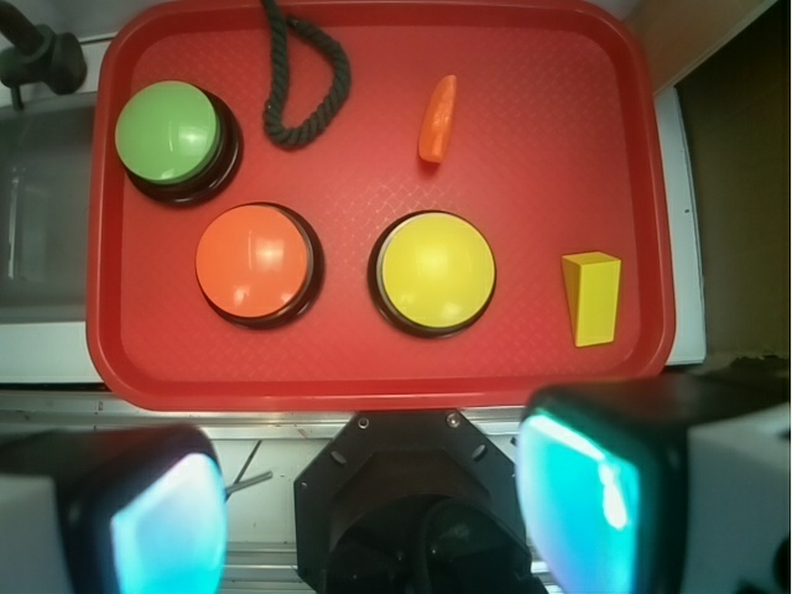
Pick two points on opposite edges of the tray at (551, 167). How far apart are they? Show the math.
Real size ≈ 42.4 cm
Opposite edges: (90, 205), (665, 205)
Apparent size = 665 - 90 = 575 px
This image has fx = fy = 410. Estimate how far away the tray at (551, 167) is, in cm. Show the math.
Distance from the camera = focal length × real size / apparent size = 410 × 42.4 / 575 = 30.2 cm
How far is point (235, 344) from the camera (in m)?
0.294
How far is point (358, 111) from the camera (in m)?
0.305
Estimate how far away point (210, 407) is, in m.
0.281
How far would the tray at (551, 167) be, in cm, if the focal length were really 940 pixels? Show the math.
Distance from the camera = focal length × real size / apparent size = 940 × 42.4 / 575 = 69.3 cm
